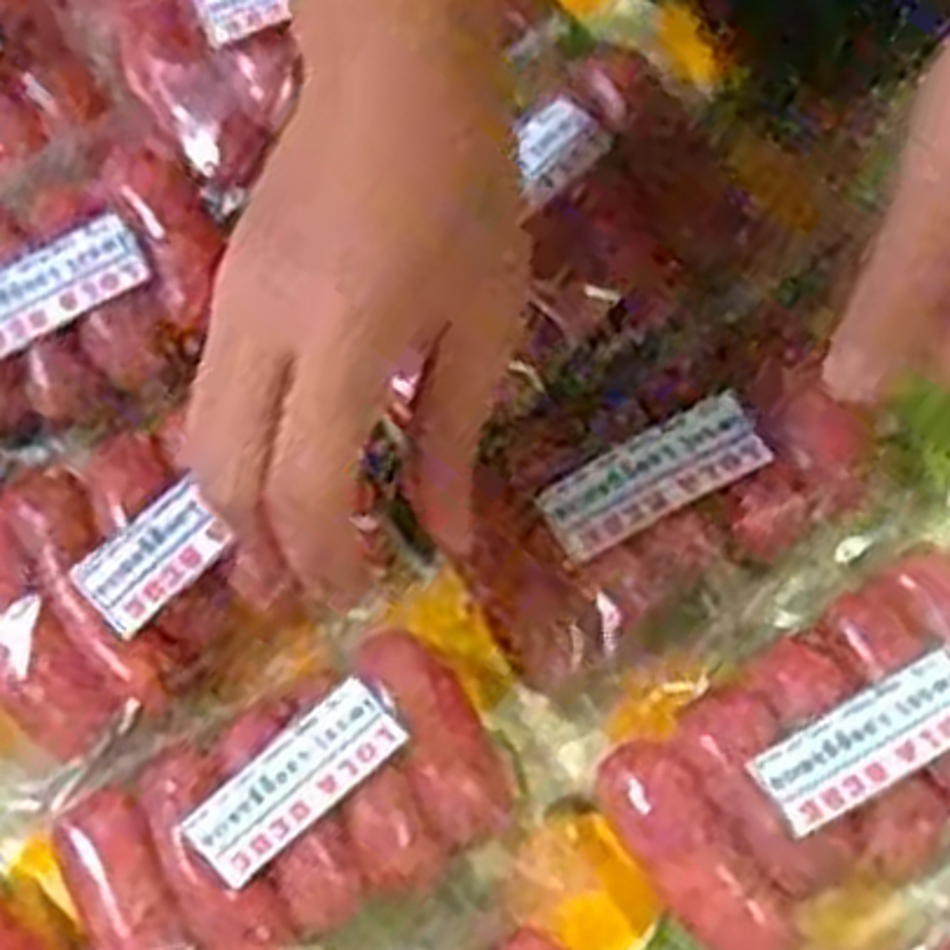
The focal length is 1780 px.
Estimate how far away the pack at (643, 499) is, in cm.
55.1
